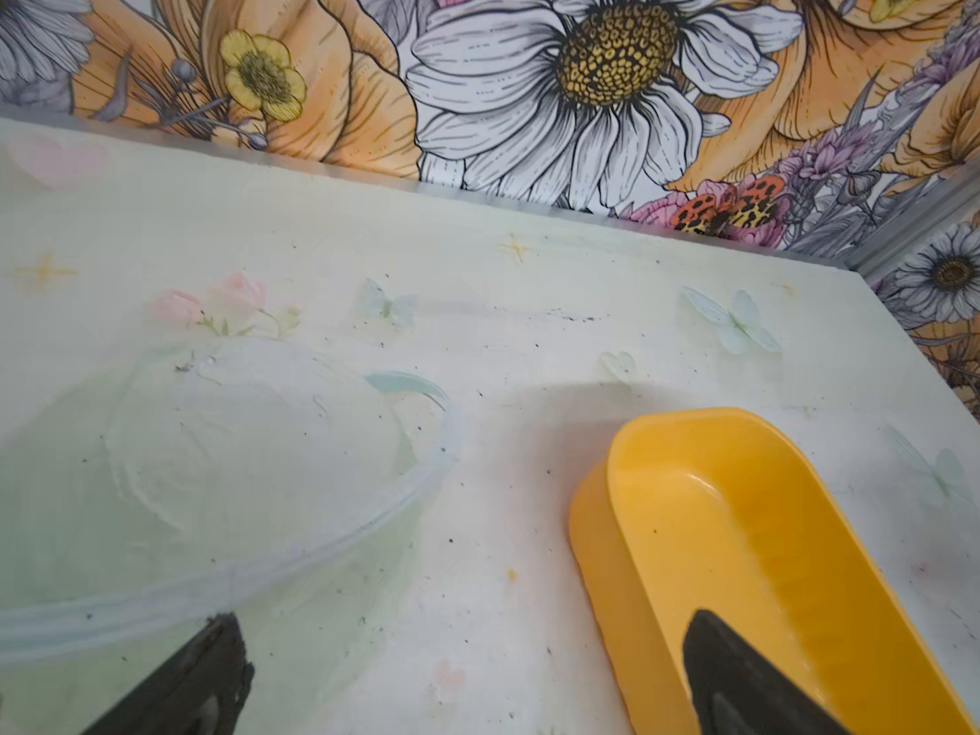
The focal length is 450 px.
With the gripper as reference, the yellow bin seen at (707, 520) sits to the right.
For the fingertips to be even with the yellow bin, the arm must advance 17.7 centimeters.
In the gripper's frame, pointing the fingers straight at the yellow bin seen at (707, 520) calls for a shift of 16.3 centimeters right and 12.9 centimeters down.
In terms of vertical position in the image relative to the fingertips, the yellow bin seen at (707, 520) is further up.
